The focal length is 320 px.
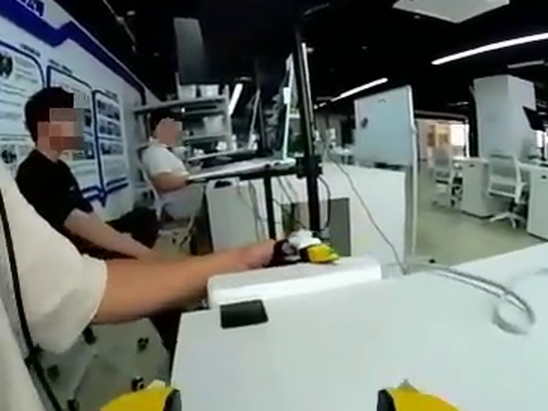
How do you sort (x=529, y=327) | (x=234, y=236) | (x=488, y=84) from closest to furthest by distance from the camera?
(x=529, y=327)
(x=234, y=236)
(x=488, y=84)

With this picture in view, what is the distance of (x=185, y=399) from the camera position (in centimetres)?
20.1

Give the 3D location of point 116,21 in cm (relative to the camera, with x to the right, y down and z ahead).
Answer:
(-184.7, -227.0, 297.9)

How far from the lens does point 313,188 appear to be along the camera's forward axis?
0.943 meters

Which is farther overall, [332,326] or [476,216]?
[476,216]

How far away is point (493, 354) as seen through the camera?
0.203 m

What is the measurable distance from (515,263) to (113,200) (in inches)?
142.99

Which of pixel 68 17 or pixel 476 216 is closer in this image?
pixel 68 17

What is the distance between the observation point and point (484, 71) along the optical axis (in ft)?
15.311

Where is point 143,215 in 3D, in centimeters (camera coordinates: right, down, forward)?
(-58.2, 3.1, 133.2)

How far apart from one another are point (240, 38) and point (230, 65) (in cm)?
28.9

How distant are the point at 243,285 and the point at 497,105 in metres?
6.247

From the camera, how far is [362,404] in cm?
18.3

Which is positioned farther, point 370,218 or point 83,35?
point 83,35

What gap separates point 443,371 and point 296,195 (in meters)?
1.530

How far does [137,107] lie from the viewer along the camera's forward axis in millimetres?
4744

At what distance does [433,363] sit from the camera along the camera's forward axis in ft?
0.694

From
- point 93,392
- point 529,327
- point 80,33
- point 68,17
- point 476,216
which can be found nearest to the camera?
point 529,327

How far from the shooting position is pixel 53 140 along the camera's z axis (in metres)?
0.991

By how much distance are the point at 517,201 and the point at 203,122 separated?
4.259 metres

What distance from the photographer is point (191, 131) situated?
454.5 cm

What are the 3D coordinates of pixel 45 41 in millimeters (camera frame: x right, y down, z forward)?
(-1723, -1344, 1716)

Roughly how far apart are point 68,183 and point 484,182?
4.090 metres
